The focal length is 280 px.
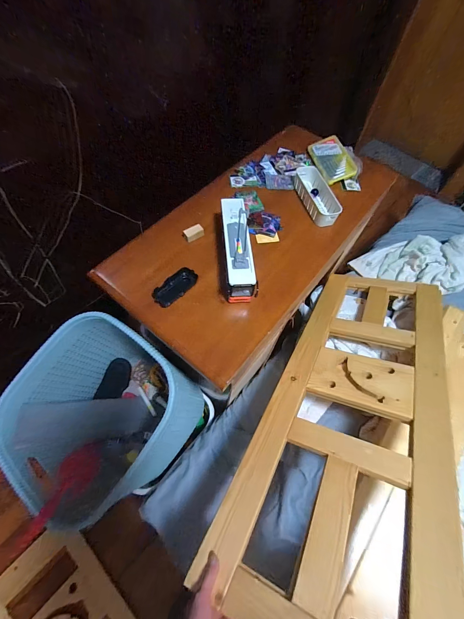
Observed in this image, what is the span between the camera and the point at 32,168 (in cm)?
67.2

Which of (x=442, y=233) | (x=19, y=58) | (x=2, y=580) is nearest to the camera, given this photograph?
(x=19, y=58)

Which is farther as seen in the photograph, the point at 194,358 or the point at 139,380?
the point at 139,380

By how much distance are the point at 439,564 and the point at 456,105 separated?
2.173 m

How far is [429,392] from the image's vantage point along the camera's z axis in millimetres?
635

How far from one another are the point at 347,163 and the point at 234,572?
1.039 metres

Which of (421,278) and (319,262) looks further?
(421,278)

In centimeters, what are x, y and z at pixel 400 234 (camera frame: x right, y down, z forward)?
(71.3, -31.7, 116.4)

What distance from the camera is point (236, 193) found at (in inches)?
32.48

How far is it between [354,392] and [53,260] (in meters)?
0.944

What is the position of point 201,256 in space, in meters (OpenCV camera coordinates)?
(-0.079, -0.136, 0.710)

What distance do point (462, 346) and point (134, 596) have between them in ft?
4.195

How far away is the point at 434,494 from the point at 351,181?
0.818m

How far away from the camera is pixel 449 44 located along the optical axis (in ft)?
4.876

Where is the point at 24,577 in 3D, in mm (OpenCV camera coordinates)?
(-659, 851, 874)

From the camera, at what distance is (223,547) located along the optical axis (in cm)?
46.7

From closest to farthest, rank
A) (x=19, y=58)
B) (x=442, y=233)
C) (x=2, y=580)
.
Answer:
(x=19, y=58) < (x=2, y=580) < (x=442, y=233)

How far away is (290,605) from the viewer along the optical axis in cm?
40.3

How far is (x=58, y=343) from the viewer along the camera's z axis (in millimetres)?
734

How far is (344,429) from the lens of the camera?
0.816m

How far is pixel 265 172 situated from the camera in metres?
0.874

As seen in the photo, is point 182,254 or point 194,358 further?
point 182,254

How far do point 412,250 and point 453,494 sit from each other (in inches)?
35.30
